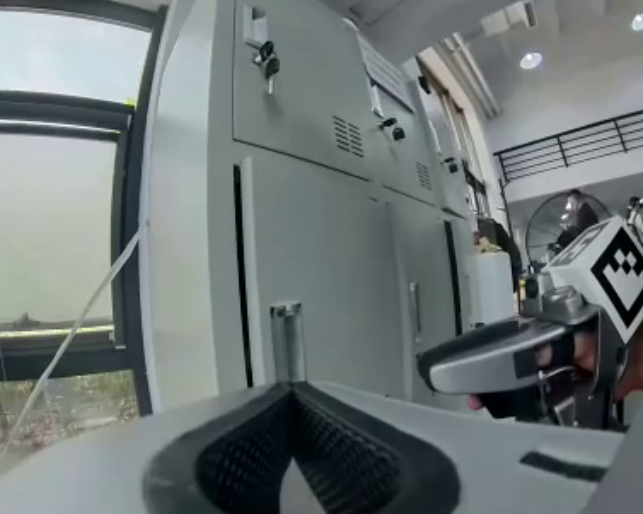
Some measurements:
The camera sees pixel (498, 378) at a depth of 15.4 centimetres.
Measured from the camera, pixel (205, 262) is 22.3 centimetres away.
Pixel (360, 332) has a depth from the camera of 33.8 centimetres.
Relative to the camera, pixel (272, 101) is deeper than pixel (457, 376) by 13.4 centimetres.
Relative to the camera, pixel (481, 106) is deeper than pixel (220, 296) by 532.9 centimetres.
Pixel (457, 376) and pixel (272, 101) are 35.4 centimetres apart.
